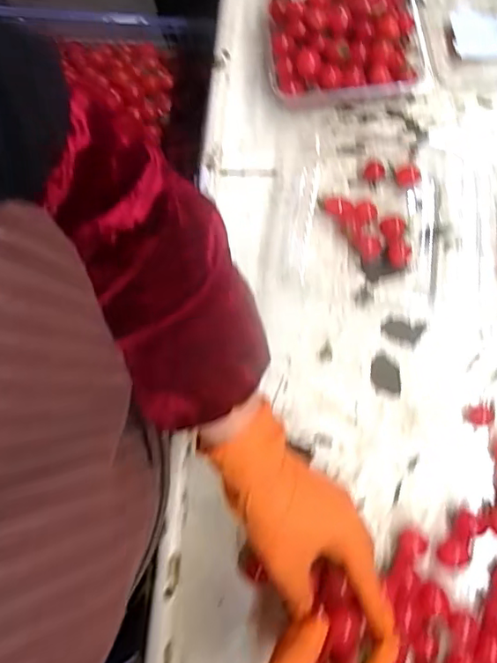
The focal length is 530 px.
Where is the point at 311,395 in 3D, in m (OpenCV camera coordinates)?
(0.064, 0.048, 0.525)

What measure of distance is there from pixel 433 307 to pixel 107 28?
0.622 metres

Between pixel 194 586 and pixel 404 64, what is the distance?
0.521m

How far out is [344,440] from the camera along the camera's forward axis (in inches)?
20.56

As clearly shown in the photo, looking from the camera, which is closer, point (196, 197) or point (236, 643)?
point (196, 197)

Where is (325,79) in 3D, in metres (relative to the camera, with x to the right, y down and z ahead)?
(0.077, -0.258, 0.484)

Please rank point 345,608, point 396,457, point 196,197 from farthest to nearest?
point 396,457 > point 345,608 > point 196,197

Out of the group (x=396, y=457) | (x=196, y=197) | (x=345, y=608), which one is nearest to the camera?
(x=196, y=197)

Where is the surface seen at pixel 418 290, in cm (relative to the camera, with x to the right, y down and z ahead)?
(17.3, -4.6, 51.8)

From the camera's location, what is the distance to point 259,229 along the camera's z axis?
0.538m

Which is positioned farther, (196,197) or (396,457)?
(396,457)

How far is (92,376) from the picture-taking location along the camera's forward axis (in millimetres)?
301

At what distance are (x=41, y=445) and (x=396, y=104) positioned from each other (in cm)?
46.0

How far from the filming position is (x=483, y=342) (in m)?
0.513

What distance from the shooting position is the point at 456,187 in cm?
51.4

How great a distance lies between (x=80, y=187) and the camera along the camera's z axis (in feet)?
1.027

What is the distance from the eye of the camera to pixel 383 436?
51.7 cm

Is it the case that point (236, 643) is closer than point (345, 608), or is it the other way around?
point (345, 608)

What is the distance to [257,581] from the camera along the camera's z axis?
0.508m

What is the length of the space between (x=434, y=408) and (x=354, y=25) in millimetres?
383

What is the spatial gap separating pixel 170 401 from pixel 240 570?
22.1cm

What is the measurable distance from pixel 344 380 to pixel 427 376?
7.9cm

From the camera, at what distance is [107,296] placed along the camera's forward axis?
334 millimetres
